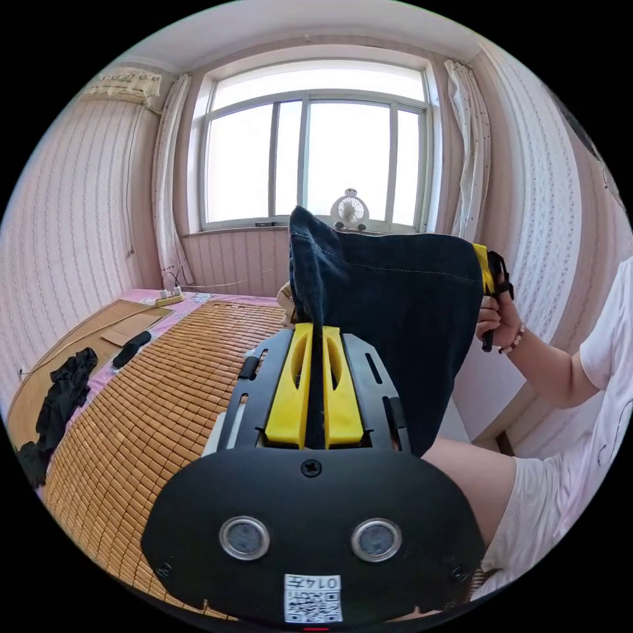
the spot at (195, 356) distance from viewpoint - 59.4 centimeters
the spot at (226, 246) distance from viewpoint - 142.9 centimeters
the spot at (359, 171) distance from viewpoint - 119.3 centimeters
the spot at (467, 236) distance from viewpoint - 98.8 centimeters
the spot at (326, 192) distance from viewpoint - 132.2 centimeters
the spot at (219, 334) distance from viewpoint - 71.7 centimeters
